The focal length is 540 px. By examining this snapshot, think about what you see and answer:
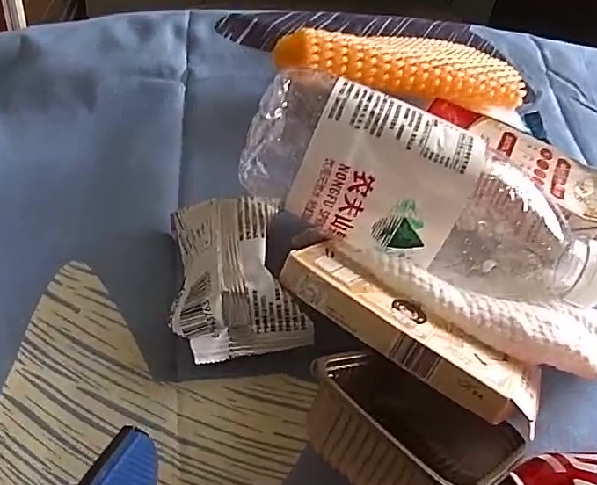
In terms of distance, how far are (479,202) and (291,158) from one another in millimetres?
80

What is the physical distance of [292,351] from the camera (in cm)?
22.9

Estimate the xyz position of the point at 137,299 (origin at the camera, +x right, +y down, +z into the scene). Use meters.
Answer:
(-0.074, 0.025, 0.240)

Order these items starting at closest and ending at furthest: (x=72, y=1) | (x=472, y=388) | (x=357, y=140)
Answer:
(x=472, y=388)
(x=357, y=140)
(x=72, y=1)

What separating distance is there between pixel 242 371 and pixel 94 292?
0.080m

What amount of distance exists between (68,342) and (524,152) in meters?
0.249

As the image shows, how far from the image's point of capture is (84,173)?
0.940 ft

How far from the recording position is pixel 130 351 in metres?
0.223

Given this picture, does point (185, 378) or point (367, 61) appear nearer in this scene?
point (185, 378)

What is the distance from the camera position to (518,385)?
0.613 feet

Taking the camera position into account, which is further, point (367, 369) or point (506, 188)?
point (506, 188)

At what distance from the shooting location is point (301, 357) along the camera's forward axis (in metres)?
0.228

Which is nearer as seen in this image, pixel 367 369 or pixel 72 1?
pixel 367 369

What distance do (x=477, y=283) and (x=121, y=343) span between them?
0.158 m

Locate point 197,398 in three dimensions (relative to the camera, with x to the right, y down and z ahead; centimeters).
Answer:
(-4.3, 6.3, 21.3)

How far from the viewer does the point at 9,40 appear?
33.4 cm

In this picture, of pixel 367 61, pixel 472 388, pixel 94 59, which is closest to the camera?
pixel 472 388

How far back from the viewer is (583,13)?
1095mm

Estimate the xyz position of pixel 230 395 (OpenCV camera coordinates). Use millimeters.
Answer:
(-29, 62, 215)

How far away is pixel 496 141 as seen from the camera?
277mm

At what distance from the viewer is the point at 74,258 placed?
0.826ft

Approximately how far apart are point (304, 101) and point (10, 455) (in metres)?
0.191

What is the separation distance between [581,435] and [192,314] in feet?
0.581
